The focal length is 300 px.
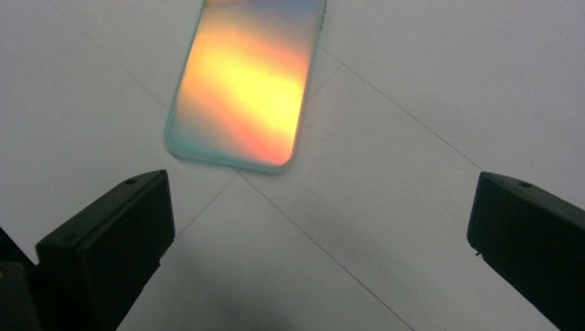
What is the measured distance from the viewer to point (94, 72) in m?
0.185

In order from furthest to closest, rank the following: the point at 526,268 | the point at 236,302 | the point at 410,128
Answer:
the point at 410,128, the point at 236,302, the point at 526,268

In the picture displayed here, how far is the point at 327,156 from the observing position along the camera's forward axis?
0.563ft

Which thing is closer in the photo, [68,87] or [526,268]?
[526,268]

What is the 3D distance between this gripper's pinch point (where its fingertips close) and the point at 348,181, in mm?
60

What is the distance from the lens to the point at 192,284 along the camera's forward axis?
0.156 m

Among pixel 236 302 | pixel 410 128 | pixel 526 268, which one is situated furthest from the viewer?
pixel 410 128

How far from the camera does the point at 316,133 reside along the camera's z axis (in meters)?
0.175

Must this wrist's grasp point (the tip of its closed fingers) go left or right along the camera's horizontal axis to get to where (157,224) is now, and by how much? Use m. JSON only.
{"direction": "left", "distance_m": 0.045}

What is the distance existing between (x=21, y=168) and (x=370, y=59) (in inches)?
8.50

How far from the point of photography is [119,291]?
0.066 metres

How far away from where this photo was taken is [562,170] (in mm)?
169

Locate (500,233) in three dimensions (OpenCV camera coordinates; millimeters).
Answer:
(56, 19, 81)

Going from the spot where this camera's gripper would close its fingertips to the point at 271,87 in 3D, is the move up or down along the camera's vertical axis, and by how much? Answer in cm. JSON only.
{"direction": "up", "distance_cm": 5.3}

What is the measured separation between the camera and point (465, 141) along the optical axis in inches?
6.81

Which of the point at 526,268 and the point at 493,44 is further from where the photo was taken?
the point at 493,44

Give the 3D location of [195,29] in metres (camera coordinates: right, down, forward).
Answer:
(-0.062, -0.087, 0.192)

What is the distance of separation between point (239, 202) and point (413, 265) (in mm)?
99

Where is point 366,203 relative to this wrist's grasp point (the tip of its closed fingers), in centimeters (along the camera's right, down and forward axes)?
(3.2, 1.5, 5.3)

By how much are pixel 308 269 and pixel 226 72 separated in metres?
0.123

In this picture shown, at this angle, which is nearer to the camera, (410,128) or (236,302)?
(236,302)

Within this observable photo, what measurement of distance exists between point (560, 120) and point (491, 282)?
0.344 feet

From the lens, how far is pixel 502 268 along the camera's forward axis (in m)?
0.080

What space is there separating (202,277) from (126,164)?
78 millimetres

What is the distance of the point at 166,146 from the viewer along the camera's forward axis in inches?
6.84

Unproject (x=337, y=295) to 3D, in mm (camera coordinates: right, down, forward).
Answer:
(23, 68, 154)

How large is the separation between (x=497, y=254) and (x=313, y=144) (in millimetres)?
108
